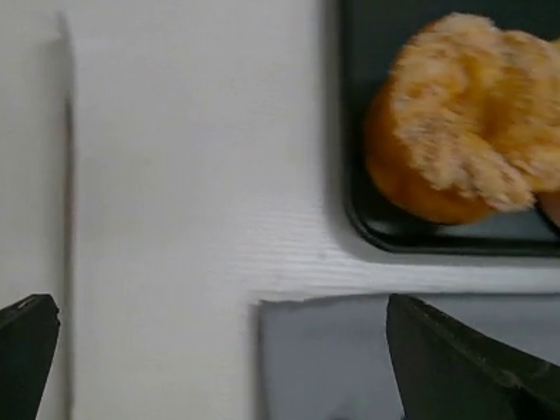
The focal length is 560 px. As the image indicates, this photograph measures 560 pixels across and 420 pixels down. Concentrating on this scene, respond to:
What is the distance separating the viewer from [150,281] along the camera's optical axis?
1.141 ft

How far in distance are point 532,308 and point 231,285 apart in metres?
0.203

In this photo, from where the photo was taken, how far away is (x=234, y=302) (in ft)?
1.162

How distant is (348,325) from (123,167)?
178 mm

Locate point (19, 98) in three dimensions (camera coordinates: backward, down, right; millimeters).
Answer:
(-360, -73, -172)

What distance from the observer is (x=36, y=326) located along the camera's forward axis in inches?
5.25

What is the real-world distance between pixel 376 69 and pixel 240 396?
249mm

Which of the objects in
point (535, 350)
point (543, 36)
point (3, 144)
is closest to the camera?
point (3, 144)

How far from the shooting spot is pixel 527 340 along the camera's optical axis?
37.9cm

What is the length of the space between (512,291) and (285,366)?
0.552 feet

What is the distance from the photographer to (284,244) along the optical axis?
1.214ft

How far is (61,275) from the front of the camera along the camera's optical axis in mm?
338

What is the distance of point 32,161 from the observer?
352mm

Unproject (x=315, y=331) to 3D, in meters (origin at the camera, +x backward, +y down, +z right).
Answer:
(-0.349, 0.076, 0.022)

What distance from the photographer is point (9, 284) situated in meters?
0.331

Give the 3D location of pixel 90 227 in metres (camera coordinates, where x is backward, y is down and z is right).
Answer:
(-0.349, 0.011, -0.121)

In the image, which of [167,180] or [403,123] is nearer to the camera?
[403,123]

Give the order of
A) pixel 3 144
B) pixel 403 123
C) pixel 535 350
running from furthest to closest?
pixel 535 350, pixel 3 144, pixel 403 123

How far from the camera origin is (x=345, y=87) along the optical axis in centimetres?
38.3

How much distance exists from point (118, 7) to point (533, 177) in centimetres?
29.1

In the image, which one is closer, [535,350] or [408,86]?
[408,86]

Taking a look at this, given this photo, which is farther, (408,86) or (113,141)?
(113,141)

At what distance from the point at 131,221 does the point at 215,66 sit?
0.124 metres
